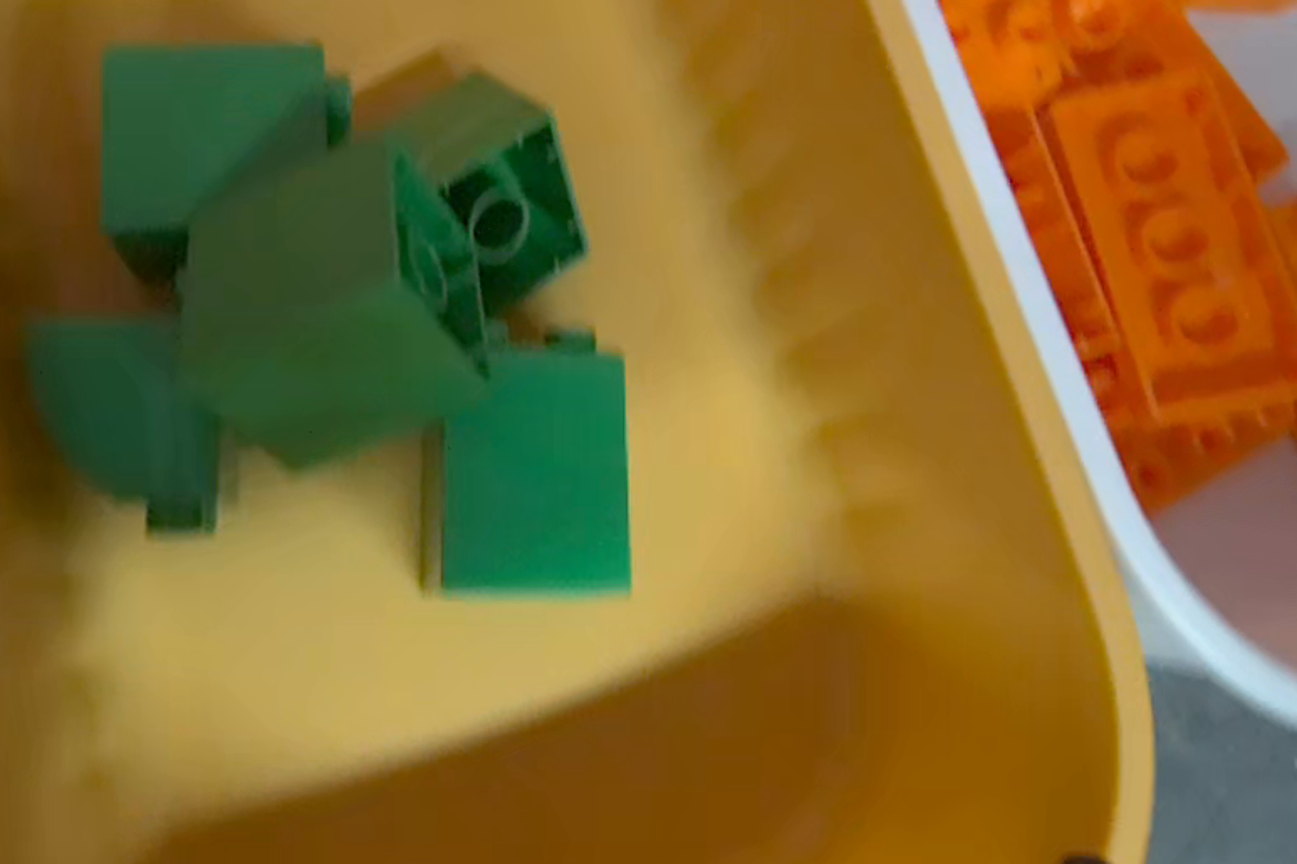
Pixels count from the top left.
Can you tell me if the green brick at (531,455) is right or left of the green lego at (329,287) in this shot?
right
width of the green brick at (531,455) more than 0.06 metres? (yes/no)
no
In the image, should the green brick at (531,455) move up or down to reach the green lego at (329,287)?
up
